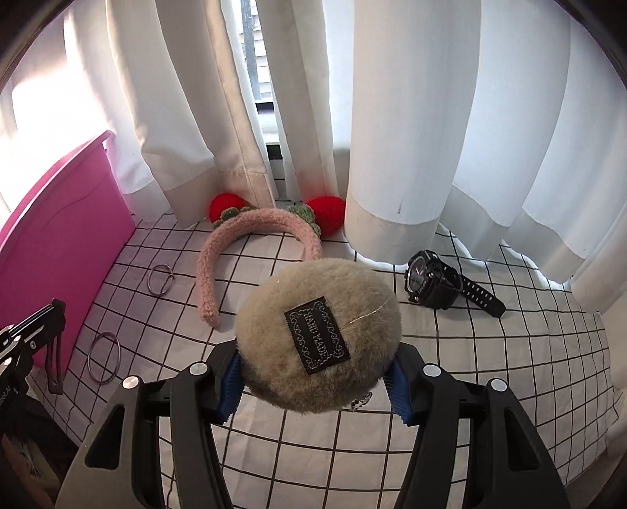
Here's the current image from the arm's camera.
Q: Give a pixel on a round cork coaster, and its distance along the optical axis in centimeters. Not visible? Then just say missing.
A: missing
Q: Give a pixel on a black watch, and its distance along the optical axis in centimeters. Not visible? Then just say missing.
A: (435, 284), 21 centimetres
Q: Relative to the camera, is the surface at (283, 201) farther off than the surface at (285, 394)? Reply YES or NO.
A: YES.
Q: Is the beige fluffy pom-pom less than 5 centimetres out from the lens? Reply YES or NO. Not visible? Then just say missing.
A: NO.
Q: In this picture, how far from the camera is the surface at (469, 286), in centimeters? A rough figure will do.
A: 24 centimetres.
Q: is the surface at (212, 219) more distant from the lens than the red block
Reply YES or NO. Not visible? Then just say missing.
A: missing
